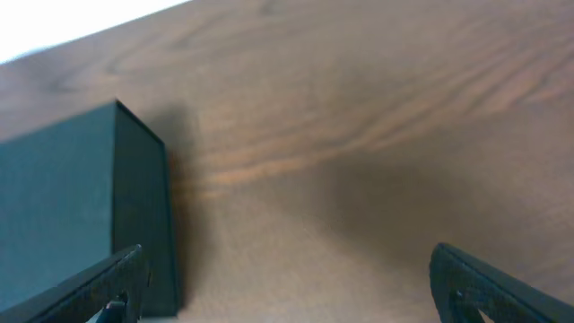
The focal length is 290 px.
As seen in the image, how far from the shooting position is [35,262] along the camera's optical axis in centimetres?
19.3

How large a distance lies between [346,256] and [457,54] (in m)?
0.248

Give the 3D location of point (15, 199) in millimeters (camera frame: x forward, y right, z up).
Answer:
(225, -209, -31)

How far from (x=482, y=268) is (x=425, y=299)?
173mm

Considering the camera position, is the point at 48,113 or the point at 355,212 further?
the point at 48,113

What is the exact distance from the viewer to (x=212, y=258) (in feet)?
0.865

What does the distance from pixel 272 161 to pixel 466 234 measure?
18.1cm

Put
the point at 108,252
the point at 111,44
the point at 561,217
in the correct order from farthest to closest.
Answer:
the point at 111,44 > the point at 561,217 > the point at 108,252

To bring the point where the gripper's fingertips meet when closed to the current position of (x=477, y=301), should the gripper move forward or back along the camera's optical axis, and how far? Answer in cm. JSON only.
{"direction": "back", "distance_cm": 2.2}

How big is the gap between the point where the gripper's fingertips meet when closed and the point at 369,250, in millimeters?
167

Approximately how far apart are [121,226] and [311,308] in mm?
158

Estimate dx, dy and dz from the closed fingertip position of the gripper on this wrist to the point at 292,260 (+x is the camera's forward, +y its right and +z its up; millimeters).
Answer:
(154, 7, -51)

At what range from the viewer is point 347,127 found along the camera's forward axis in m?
0.299

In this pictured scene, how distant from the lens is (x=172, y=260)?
10.38 inches

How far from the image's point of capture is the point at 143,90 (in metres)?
0.386

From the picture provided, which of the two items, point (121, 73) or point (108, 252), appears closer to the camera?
point (108, 252)

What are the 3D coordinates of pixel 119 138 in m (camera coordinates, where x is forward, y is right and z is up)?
(0.248, -0.141, 0.019)

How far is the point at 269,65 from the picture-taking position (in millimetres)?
360

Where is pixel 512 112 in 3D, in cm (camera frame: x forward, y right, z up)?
(27.1, 21.5, 4.5)

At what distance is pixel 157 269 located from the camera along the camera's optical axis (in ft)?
0.778

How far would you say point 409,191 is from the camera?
256 mm

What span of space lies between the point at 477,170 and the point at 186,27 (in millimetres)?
417

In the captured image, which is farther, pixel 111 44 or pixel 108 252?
pixel 111 44

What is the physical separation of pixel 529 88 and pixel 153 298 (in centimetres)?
38.4

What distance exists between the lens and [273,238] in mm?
261

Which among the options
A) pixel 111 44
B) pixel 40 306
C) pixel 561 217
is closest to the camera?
pixel 40 306

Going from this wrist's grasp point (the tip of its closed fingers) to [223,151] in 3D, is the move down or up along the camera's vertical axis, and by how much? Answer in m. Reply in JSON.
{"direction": "up", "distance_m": 0.045}
